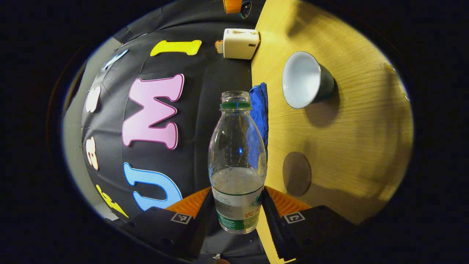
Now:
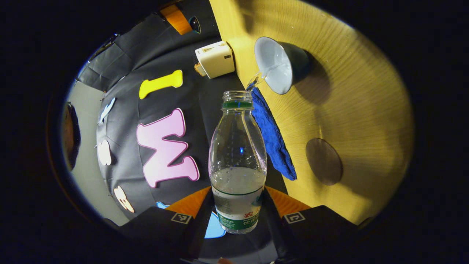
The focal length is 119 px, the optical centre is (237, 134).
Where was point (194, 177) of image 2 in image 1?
[171, 145]
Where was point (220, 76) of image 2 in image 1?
[234, 59]
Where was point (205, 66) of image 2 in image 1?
[226, 46]
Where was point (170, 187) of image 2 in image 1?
[144, 149]
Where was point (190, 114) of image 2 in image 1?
[190, 83]
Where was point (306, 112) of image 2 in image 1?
[302, 128]
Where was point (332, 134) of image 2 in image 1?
[315, 156]
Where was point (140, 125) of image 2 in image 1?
[138, 80]
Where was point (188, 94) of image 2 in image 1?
[197, 65]
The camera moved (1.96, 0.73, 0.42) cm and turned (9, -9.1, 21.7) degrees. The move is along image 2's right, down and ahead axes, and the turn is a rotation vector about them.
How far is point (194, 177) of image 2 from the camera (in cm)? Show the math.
In image 1: (171, 145)
Lens distortion: too large to triangulate
Depth ≈ 42.2 cm
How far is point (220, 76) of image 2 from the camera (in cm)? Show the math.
In image 1: (234, 59)
Lens distortion: too large to triangulate
Depth ≈ 57.0 cm
